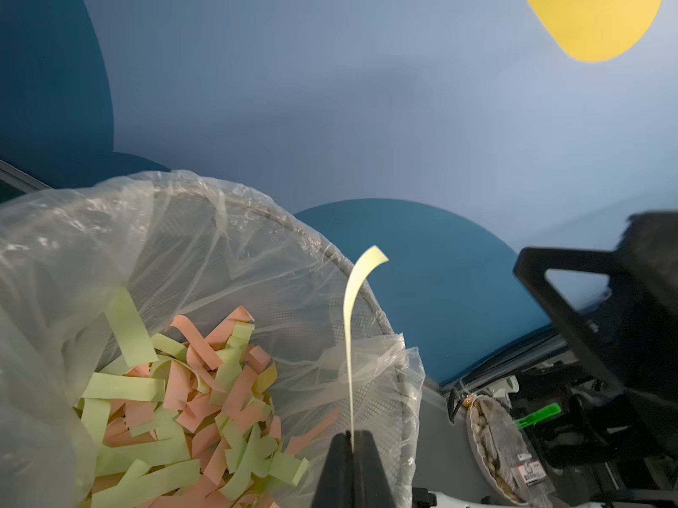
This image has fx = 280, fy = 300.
Looking at this photo, is pixel (x=618, y=98) or pixel (x=563, y=180) farther from where the picture was taken?
Pixel (x=563, y=180)

Please report the distance between the lens and pixel (x=170, y=454). [inches]
9.8 inches

how far away is pixel (x=201, y=297) from the camera in this shot
[inches]
10.8 inches

Please report the distance between the lens and pixel (x=305, y=139). [inches]
14.7 inches

